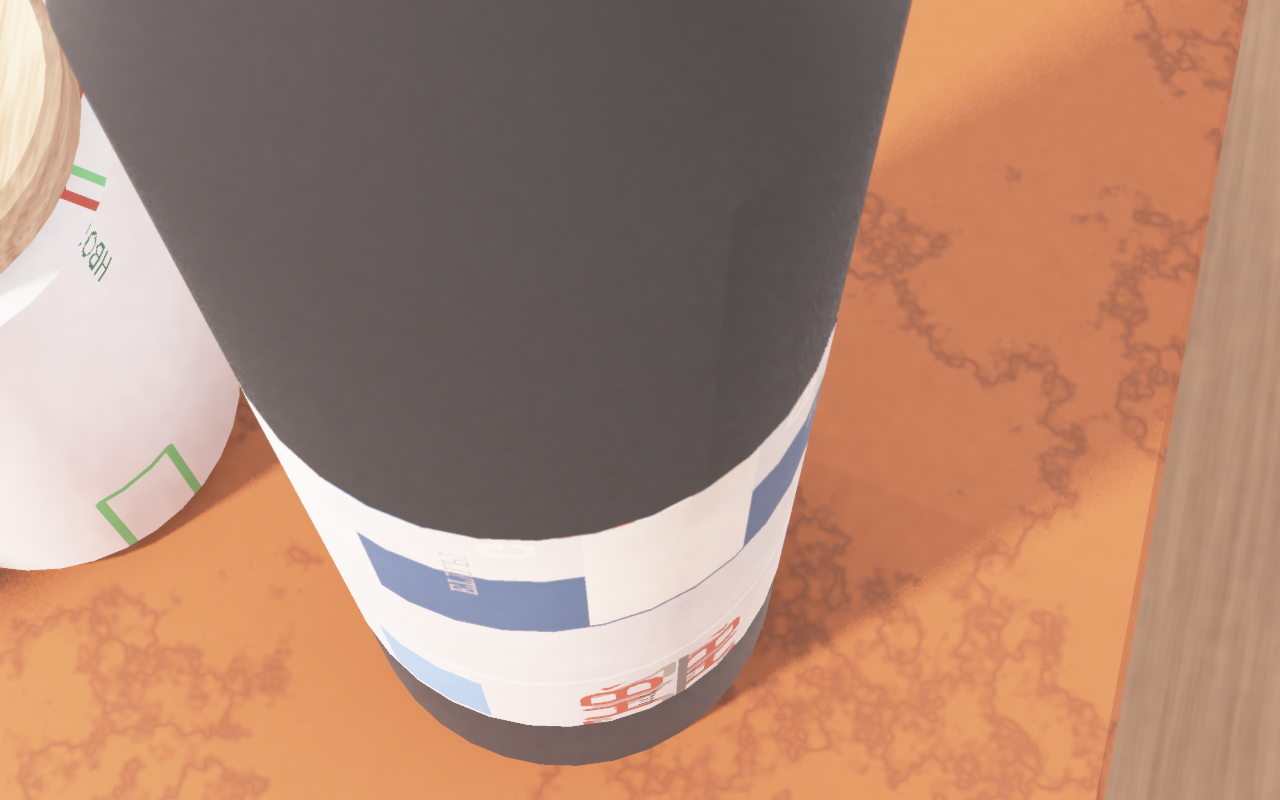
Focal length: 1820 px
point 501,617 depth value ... 27.1 centimetres
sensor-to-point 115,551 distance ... 39.0 centimetres
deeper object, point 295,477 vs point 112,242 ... point 112,242
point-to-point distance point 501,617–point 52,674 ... 15.8 centimetres
